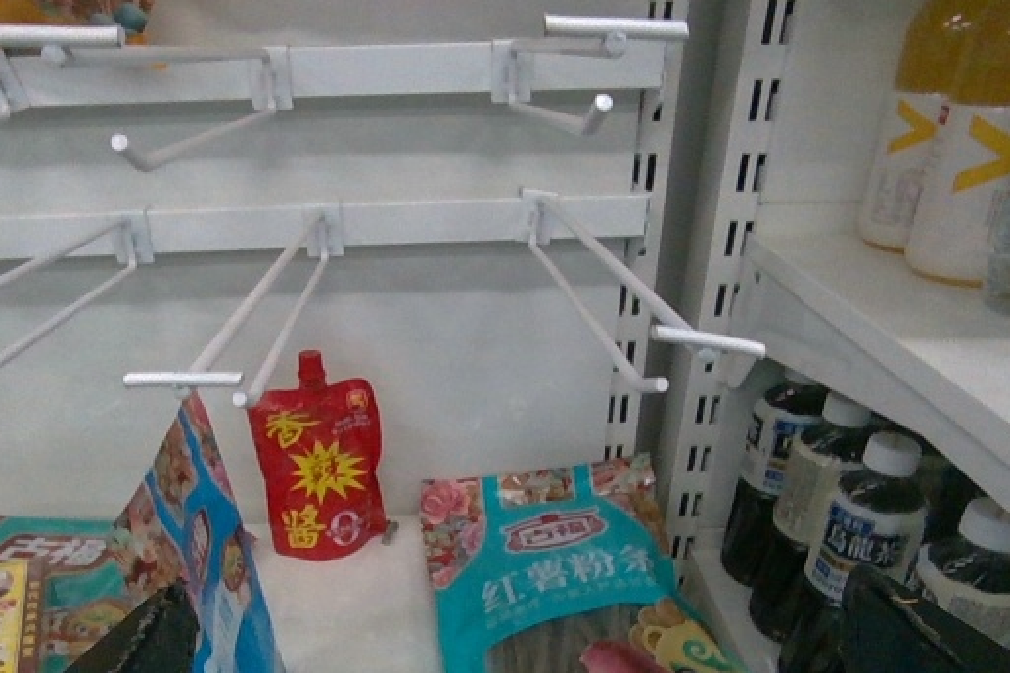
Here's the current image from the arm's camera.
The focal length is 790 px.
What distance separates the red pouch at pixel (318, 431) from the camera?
Roughly 59.6 centimetres from the viewpoint.
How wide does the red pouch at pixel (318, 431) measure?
That'd be about 9.4 centimetres.
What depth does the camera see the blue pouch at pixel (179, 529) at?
36.0 centimetres, roughly.
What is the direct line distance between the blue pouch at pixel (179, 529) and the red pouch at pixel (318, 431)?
Estimated: 24.2 centimetres.
